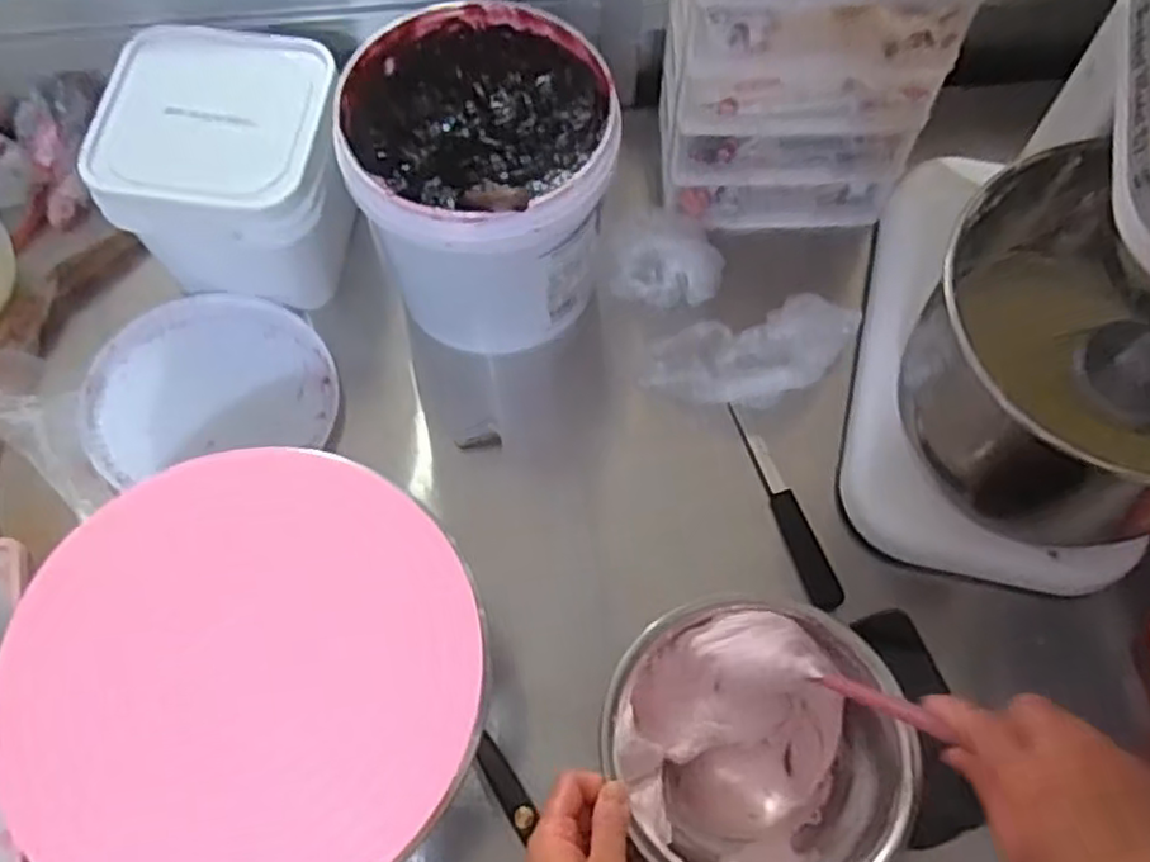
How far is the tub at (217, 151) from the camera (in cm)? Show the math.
Opposite edges: (213, 28), (213, 292)
True span: about 21.9 cm
Span in pixels = 292 - 28 = 264 px
Focal length: about 890 px
Distance = focal length * true span / span in pixels = 890 * 21.9 / 264 = 73.8 cm
